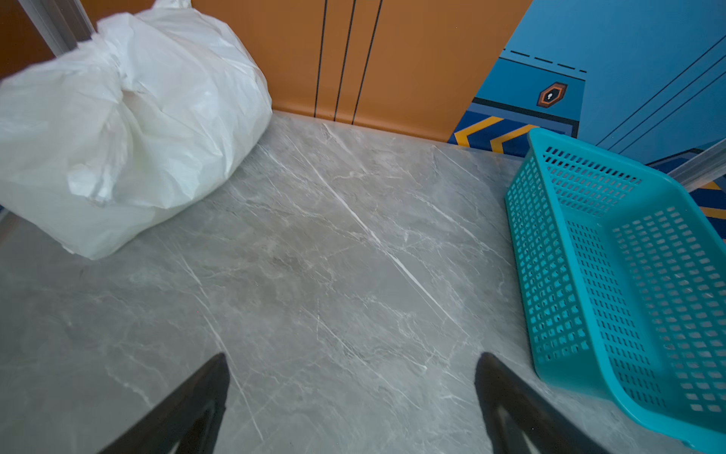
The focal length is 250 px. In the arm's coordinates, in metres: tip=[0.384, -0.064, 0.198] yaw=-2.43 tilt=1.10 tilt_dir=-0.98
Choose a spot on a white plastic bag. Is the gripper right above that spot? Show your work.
White plastic bag: pixel (104, 158)
Spot straight below the gripper: (311, 396)
Offset right in the picture ≈ -0.159 m
Offset up in the picture ≈ 0.116 m
Picture right, in the arm's axes = (cos(yaw), sin(yaw)) = (cos(-2.43), sin(-2.43)) = (-0.757, -0.653)
Picture up, in the arm's axes = (-sin(yaw), cos(yaw)) = (0.653, -0.757)
Move = offset right · picture right + offset up · picture up = -0.159 · (-0.757, -0.653) + 0.116 · (0.653, -0.757) = (0.196, 0.016) m
Goal = tip + move = (0.384, -0.064) + (0.196, 0.016) = (0.580, -0.048) m
Distance to move = √(0.196² + 0.016²) = 0.197 m
Lined up (within 0.02 m)? 0.197 ≥ 0.02, so no
